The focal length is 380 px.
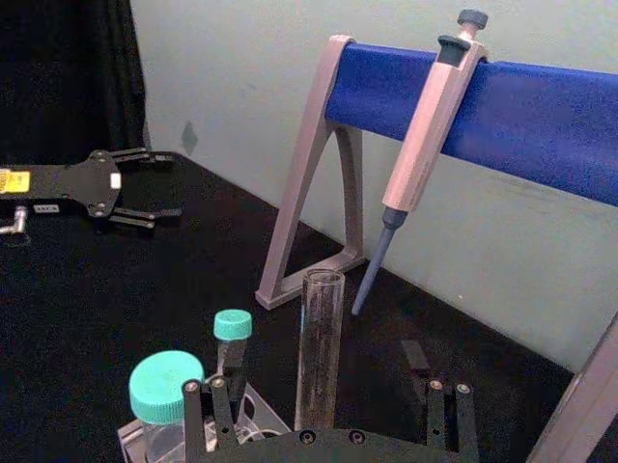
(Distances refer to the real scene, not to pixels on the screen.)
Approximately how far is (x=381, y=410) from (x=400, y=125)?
0.776 feet

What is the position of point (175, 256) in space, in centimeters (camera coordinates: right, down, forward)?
(-17.5, 3.2, 50.7)

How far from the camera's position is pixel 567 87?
0.225 metres

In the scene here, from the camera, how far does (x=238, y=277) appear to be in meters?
0.474

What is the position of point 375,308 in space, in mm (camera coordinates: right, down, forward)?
(79, 88, 437)

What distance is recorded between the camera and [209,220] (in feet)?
1.974

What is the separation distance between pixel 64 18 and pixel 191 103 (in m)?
0.360

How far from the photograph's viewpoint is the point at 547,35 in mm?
319

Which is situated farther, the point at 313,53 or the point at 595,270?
the point at 313,53

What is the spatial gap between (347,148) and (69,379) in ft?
1.115

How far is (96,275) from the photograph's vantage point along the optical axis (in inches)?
18.05

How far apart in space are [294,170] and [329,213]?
197mm

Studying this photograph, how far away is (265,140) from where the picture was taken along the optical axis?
640 millimetres

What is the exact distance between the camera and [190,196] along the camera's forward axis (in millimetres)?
675

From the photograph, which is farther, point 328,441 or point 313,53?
point 313,53

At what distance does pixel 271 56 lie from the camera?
0.568 meters
